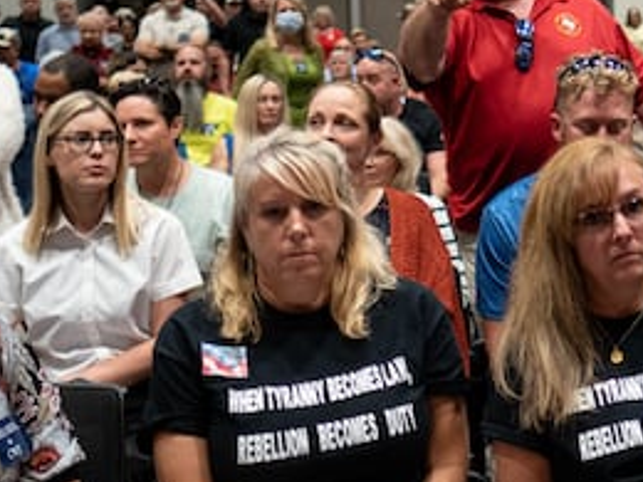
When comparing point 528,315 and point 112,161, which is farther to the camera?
point 112,161

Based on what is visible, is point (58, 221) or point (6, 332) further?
point (58, 221)

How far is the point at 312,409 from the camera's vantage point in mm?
2048

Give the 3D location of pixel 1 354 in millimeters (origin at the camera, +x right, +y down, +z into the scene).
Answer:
(-448, 160, 1883)

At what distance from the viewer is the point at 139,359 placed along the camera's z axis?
2951 millimetres

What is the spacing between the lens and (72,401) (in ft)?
7.68

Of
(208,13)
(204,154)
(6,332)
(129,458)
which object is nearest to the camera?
(6,332)

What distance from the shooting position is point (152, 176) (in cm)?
371

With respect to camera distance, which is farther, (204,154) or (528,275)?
(204,154)

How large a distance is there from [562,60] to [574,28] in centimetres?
11

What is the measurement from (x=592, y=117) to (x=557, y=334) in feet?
2.48

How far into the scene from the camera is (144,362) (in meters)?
2.95

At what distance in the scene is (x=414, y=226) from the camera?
3083 mm

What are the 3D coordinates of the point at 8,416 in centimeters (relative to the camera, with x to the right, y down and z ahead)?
(-43, 24, 186)

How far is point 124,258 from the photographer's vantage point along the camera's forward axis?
3051 millimetres

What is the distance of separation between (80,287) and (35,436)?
115 cm

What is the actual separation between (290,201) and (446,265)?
38.5 inches

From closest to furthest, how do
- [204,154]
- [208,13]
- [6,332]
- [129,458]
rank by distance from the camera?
1. [6,332]
2. [129,458]
3. [204,154]
4. [208,13]

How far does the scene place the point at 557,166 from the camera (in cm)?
214

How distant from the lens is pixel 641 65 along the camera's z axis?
329 cm

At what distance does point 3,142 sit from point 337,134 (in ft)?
2.73

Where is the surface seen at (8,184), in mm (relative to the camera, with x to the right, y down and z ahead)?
(-824, -150, 3558)
